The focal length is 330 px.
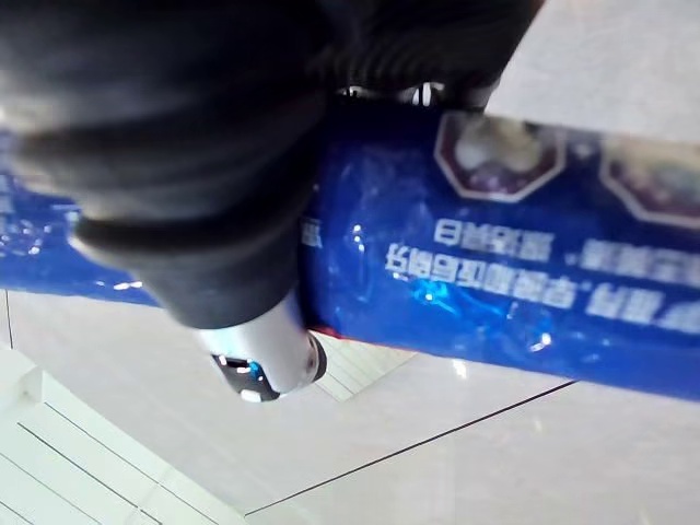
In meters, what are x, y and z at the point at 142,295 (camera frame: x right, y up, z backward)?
(-0.055, -0.006, -0.091)

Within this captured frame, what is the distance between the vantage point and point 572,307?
0.087 m

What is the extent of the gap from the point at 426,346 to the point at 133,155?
0.291ft

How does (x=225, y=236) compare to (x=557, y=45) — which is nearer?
(x=225, y=236)

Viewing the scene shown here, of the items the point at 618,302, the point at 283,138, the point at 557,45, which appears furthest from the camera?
the point at 557,45

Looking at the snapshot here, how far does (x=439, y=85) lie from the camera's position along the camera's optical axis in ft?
0.253

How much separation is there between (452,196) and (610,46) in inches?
16.02

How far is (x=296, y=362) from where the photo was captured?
0.330 ft

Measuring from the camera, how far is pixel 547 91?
14.00 inches

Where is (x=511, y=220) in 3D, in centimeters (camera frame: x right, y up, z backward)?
(4.1, 1.3, -7.9)

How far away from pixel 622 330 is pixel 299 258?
3.30 inches

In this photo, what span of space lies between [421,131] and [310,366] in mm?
91

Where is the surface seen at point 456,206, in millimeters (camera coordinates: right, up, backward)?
(27, 16, -78)

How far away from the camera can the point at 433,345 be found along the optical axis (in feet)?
0.336

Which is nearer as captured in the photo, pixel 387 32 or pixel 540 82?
pixel 387 32

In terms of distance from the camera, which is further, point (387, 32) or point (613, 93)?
point (613, 93)

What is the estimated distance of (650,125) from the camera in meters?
0.343

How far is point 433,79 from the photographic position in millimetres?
70

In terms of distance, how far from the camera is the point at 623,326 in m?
0.082

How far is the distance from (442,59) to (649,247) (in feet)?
0.192

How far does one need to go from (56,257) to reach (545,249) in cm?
13.3

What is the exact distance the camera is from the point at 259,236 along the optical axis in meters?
0.064

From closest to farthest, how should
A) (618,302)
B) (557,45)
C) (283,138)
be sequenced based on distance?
1. (283,138)
2. (618,302)
3. (557,45)
